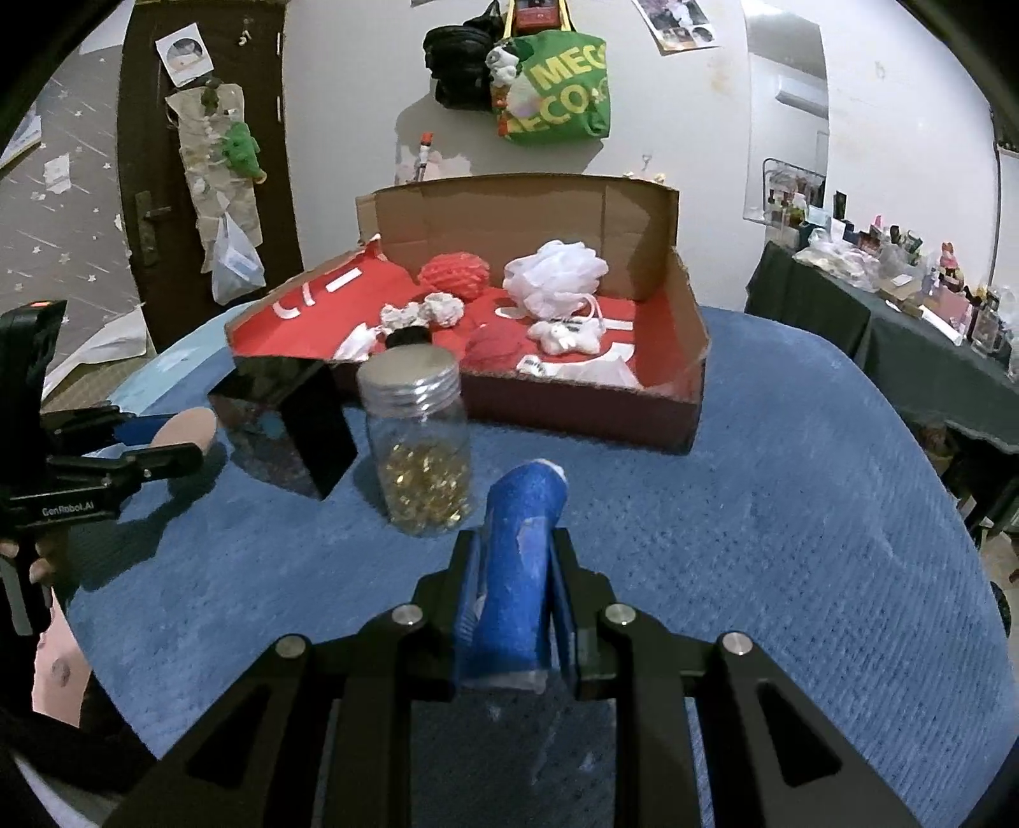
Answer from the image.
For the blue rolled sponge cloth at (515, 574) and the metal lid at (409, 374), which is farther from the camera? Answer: metal lid
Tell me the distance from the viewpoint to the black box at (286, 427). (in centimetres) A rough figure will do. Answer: 16
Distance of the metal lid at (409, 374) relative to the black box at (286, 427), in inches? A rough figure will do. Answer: 3
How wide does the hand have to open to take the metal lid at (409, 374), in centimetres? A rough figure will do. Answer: 4
